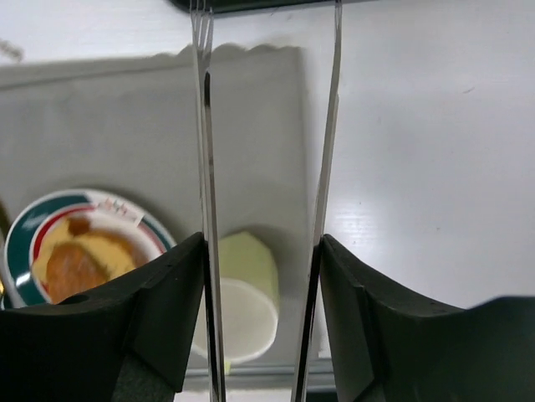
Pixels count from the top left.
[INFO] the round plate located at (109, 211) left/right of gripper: left
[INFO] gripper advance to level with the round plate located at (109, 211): 127 mm
